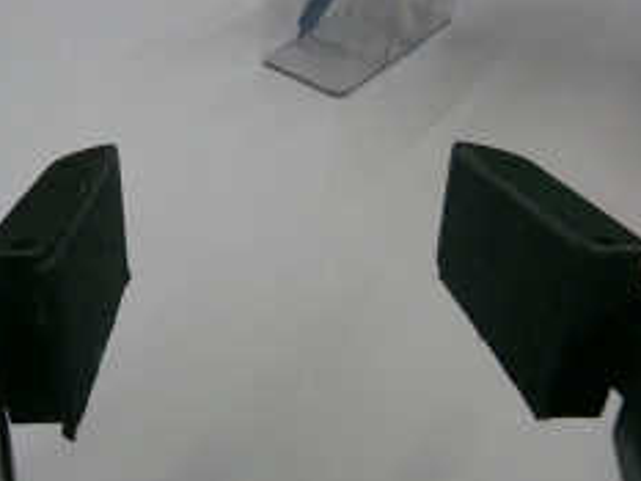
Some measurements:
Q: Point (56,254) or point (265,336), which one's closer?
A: That would be point (56,254).
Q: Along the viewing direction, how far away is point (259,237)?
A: Roughly 9.9 inches.
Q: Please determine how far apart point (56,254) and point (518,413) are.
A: Around 6.9 inches.
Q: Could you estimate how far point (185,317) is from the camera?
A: About 8.7 inches from the camera.
